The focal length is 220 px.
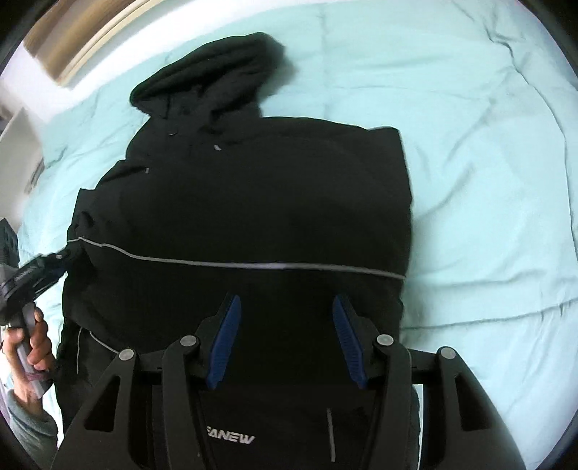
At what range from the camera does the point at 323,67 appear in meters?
0.279

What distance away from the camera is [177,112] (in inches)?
10.17

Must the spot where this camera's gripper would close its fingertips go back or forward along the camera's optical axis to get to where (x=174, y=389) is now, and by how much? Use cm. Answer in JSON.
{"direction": "back", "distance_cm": 7.9}

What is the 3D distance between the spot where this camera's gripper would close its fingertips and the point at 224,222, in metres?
0.084

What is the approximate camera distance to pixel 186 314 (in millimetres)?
156

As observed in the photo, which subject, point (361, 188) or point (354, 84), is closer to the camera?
point (361, 188)

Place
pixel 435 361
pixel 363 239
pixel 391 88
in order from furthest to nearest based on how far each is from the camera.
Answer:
pixel 391 88 → pixel 363 239 → pixel 435 361

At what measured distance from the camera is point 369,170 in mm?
165

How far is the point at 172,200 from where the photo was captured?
0.193 metres

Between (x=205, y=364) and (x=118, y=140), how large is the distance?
481mm

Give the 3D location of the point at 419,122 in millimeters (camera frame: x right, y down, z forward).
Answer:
(167, -154, 219)

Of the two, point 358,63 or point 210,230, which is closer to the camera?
point 210,230

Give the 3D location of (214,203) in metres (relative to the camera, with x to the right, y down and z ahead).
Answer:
(-0.063, -0.033, 0.180)

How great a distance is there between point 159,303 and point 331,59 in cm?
41.7

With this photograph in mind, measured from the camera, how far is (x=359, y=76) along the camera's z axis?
259 mm

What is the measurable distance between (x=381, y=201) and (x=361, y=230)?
29mm

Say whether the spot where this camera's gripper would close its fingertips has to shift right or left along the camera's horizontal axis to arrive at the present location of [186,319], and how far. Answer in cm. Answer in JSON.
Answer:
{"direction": "left", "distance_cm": 8.1}

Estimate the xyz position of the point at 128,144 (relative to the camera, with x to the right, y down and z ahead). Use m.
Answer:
(-0.309, -0.189, 0.316)

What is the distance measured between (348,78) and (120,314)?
42.1 cm

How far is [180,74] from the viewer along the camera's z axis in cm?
24.3

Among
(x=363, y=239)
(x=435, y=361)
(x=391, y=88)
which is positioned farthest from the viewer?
(x=391, y=88)

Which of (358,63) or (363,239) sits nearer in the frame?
(363,239)

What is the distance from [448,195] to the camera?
201mm

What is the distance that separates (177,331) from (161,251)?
0.071 metres

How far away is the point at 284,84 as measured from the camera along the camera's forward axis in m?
0.292

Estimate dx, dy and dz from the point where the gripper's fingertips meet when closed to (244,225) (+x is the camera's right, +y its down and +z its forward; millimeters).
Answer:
(-34, -50, 36)

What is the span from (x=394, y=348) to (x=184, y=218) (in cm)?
18.4
